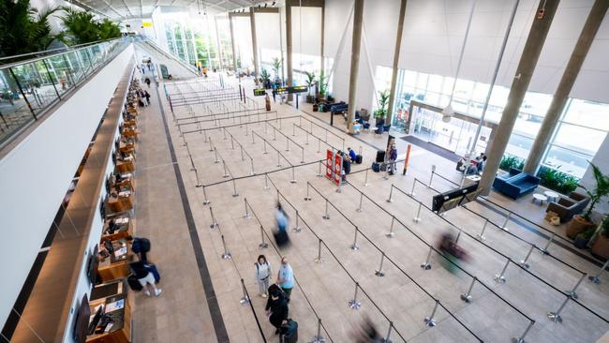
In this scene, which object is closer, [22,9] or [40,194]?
[40,194]

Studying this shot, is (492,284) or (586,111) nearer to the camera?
(492,284)

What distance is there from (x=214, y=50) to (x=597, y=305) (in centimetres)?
5189

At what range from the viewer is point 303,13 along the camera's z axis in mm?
26328

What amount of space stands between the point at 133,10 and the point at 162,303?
52.7 m

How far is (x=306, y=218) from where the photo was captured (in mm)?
10047

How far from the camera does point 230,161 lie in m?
14.6

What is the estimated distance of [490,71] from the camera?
13.1 m

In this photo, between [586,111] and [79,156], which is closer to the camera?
[79,156]

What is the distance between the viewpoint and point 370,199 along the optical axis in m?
11.0

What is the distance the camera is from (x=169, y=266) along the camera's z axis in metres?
8.03

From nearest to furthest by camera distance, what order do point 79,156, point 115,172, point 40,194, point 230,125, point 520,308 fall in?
point 40,194, point 79,156, point 520,308, point 115,172, point 230,125

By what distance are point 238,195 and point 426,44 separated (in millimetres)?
13216

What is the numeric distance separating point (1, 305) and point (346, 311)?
595 centimetres

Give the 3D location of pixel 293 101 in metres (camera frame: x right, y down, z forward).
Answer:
(-1.06, -6.89, 27.94)

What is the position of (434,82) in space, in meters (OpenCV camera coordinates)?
(7.55, -5.15, 16.47)

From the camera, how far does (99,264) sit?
286 inches

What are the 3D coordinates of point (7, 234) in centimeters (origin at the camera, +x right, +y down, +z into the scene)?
(-308, 66, 294)

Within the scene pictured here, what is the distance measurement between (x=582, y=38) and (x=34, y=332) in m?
16.3

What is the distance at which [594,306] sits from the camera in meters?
6.94

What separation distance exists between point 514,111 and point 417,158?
5.54 meters

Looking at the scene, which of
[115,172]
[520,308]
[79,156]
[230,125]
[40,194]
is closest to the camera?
[40,194]

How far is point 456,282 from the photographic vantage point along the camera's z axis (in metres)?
7.57
